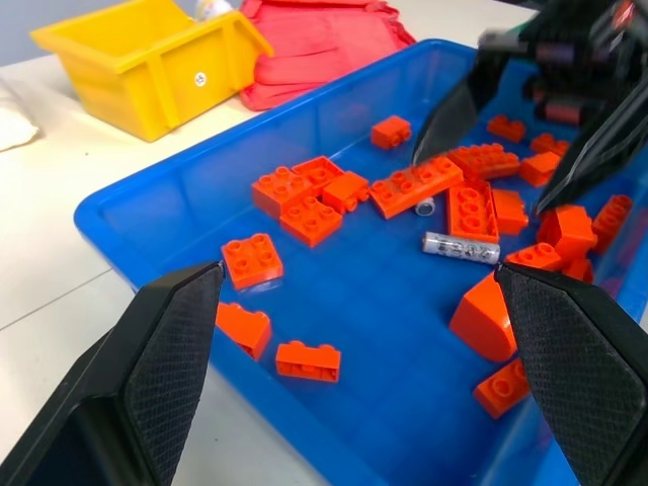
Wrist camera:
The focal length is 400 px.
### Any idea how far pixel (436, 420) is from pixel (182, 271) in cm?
14.8 centimetres

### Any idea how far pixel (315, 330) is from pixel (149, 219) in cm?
11.4 centimetres

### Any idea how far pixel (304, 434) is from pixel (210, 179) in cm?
17.2 centimetres

